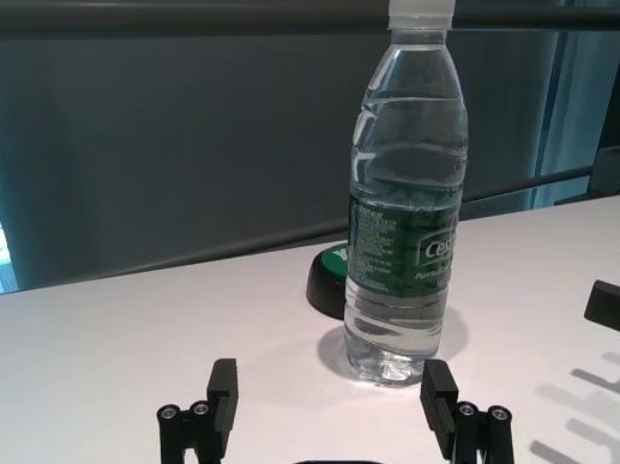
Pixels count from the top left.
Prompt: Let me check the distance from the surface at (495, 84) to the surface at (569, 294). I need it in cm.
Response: 88.0 centimetres

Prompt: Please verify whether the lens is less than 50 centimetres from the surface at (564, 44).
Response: no

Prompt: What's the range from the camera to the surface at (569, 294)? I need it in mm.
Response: 386 millimetres

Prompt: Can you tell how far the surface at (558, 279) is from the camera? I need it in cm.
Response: 40.7 centimetres

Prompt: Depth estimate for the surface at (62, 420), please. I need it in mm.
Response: 259 millimetres

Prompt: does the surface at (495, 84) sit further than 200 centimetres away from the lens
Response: no

